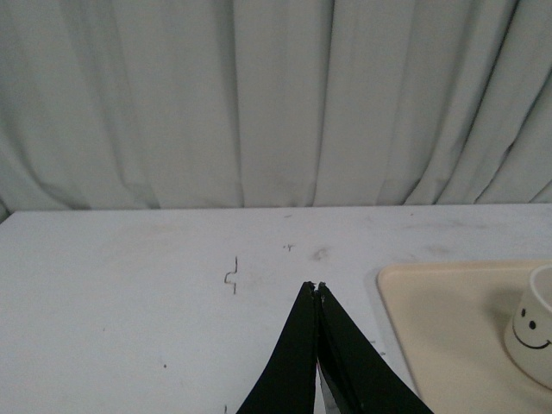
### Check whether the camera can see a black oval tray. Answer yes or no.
no

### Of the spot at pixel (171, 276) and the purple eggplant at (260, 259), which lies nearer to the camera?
not in this picture

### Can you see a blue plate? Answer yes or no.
no

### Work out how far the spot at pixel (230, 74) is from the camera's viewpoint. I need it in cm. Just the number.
44.4

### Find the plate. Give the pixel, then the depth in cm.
(440, 320), 38.5cm

